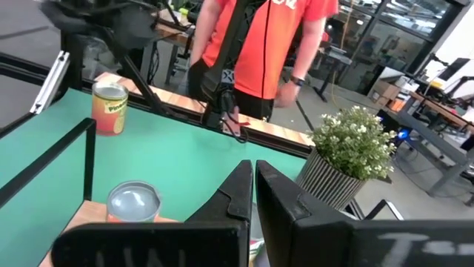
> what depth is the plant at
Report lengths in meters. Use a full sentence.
The plant is at a depth of 0.47 metres.
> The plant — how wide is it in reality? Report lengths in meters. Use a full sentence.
Width-wise, the plant comes in at 0.15 metres.
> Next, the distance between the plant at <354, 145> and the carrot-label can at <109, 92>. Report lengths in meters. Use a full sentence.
The Euclidean distance from the plant at <354, 145> to the carrot-label can at <109, 92> measures 0.49 metres.
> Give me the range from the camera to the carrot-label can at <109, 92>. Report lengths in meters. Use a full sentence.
Along the camera's viewing axis, the carrot-label can at <109, 92> is 0.48 metres out.
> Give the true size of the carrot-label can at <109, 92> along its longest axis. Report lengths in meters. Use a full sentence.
The actual length of the carrot-label can at <109, 92> is close to 0.11 metres.
